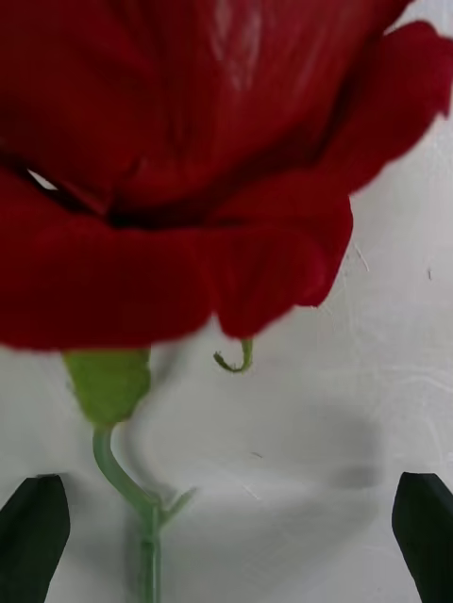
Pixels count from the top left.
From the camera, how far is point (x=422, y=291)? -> roughly 97 millimeters
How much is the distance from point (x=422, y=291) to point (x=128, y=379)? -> roughly 79 millimeters
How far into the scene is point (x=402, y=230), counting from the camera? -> roughly 93 millimeters
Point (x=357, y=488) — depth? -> roughly 109 millimeters
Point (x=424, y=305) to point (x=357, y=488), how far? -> roughly 57 millimeters
